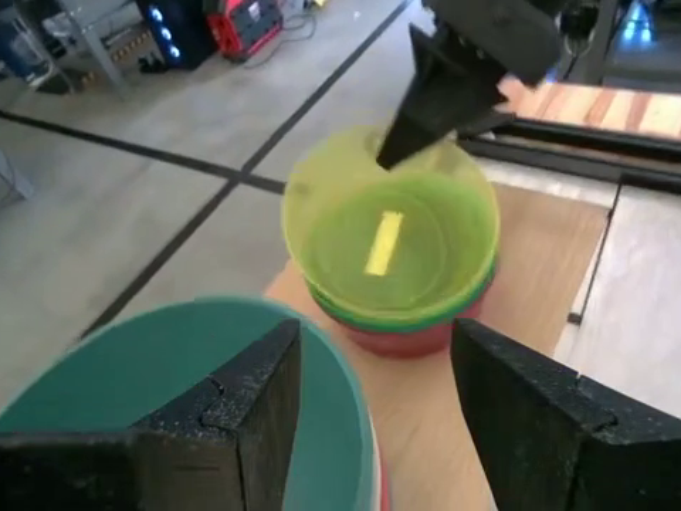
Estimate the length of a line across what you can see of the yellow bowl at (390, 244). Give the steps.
Physical size ≈ 12.0 cm
Opposite edges: (282, 208), (497, 246)
Apparent size = sqrt((497 - 282)^2 + (246 - 208)^2) = 218 px
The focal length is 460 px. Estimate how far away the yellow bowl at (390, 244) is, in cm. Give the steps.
Depth = focal length * physical size / apparent size = 460 * 12.0 / 218 = 25.3 cm
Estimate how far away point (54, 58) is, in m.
3.054
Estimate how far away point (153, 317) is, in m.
0.193
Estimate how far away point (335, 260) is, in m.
0.268
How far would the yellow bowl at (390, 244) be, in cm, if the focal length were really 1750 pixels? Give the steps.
Depth = focal length * physical size / apparent size = 1750 * 12.0 / 218 = 96.3 cm
